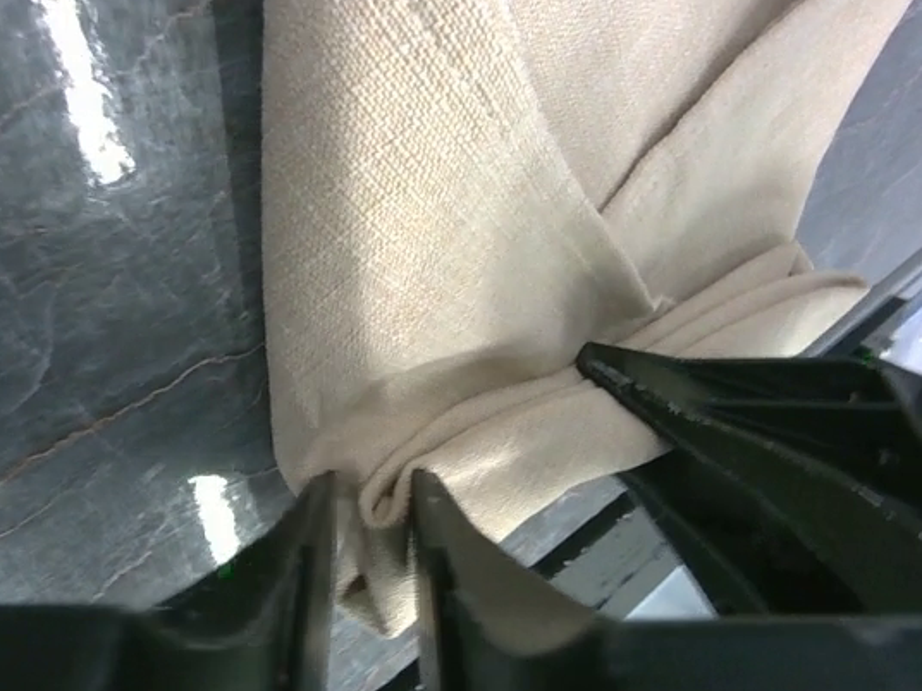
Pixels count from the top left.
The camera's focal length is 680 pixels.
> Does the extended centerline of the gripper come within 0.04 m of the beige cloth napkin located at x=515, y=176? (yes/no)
no
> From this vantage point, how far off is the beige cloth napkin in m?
~0.139 m
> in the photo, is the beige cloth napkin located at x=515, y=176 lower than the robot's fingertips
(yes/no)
no
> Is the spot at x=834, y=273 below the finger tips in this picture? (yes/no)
no
